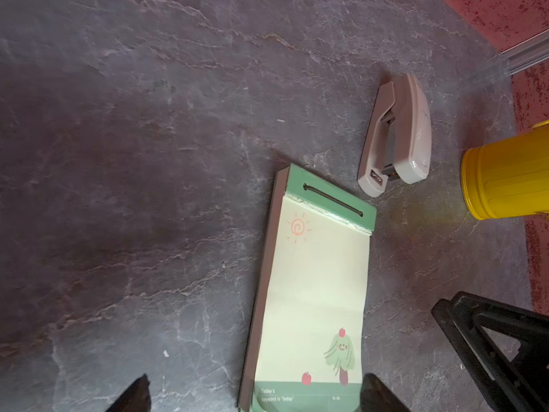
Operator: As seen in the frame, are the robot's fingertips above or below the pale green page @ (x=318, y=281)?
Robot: Below.
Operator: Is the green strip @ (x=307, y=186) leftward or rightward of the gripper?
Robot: Right.
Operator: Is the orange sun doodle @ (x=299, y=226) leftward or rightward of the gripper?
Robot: Right.
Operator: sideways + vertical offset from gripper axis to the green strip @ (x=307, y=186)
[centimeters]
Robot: Right 3.5cm, up 3.5cm.
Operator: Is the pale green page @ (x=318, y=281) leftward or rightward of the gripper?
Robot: Right.
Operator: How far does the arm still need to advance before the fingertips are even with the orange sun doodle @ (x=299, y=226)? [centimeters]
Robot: Around 10.0cm.
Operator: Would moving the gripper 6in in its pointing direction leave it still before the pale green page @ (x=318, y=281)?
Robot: No.
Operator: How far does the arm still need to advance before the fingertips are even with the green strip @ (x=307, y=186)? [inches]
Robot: Around 4.5in.
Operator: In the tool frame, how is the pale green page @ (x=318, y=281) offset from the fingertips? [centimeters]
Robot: Right 4.3cm, down 2.1cm, forward 9.0cm.
